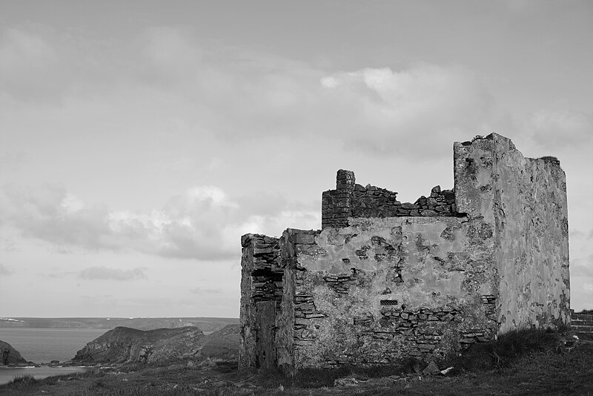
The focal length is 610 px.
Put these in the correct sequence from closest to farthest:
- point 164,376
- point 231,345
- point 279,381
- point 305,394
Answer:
point 305,394
point 279,381
point 164,376
point 231,345

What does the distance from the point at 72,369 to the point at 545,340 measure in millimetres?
25580

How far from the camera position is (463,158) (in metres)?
15.4

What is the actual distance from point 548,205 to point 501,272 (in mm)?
4546

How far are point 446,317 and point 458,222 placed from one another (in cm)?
232

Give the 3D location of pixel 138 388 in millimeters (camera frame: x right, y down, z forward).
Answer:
(-3946, 4760, 15297)

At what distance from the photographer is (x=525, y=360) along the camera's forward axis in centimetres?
1373

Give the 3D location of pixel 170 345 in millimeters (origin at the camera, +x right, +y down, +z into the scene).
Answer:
(-6478, 7586, 31625)

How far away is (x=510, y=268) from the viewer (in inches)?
614

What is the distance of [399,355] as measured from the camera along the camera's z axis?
14875mm

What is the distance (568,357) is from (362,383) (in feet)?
15.1

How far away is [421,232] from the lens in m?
15.3

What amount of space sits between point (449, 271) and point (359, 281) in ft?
7.29

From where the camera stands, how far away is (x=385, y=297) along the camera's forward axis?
15.2 meters

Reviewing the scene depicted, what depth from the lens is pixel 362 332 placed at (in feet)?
49.7

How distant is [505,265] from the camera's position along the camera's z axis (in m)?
15.4

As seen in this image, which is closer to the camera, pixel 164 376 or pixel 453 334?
pixel 453 334

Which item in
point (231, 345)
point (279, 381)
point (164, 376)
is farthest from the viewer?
point (231, 345)

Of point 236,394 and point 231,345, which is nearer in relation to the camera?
point 236,394

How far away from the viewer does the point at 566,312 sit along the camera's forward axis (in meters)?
18.8

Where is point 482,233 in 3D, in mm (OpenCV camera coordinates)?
(4536, 860, 14984)

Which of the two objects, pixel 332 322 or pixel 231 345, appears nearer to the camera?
pixel 332 322

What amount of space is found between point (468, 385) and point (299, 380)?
13.4 feet
